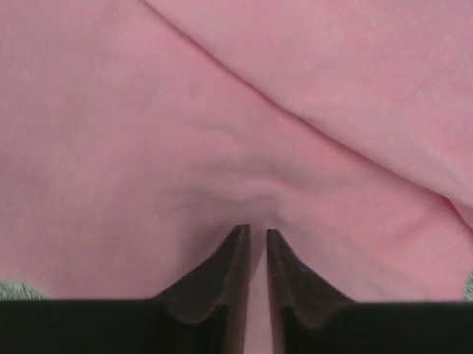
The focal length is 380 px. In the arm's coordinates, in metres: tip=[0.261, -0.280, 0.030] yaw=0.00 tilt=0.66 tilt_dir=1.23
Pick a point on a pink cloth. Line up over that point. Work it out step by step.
Pink cloth: at (373, 106)
Spot straight below the gripper: (252, 229)
Gap right in the image ≈ 0.048 m
Gap up in the image ≈ 0.049 m
Image right, in the arm's axes = (cos(yaw), sin(yaw)) = (cos(0.00), sin(0.00)) = (1.000, 0.000)
Image up, in the arm's axes = (-sin(yaw), cos(yaw)) = (0.000, 1.000)
Move = gap right * image right + gap up * image up = 0.048 * (1.000, 0.000) + 0.049 * (0.000, 1.000) = (0.048, 0.049) m
Target = tip + move = (0.261, -0.280) + (0.048, 0.049) = (0.309, -0.231) m
Distance to move = sqrt(0.048^2 + 0.049^2) = 0.069 m
Lined up already (within 0.02 m)? 0.069 >= 0.02, so no
